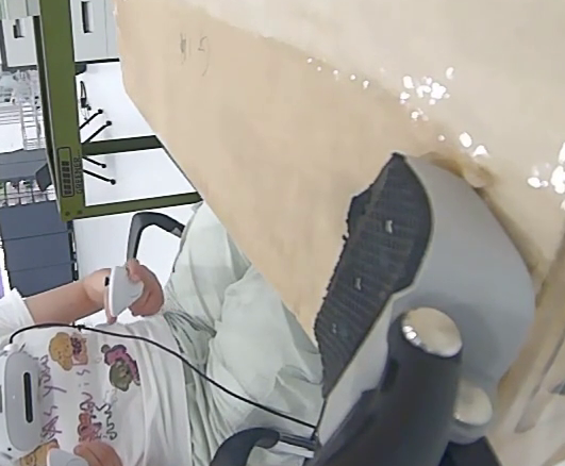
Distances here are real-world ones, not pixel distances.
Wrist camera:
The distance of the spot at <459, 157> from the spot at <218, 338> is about 74.4 cm.
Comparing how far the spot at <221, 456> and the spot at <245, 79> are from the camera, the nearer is the spot at <245, 79>.
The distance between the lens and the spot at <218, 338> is 81.3 cm.
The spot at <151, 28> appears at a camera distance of 23.8 cm.
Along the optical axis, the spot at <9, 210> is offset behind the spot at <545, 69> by 522.9 cm.
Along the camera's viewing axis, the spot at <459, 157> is 10.4 cm out.
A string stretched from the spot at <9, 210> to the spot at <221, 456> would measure 547.5 cm.
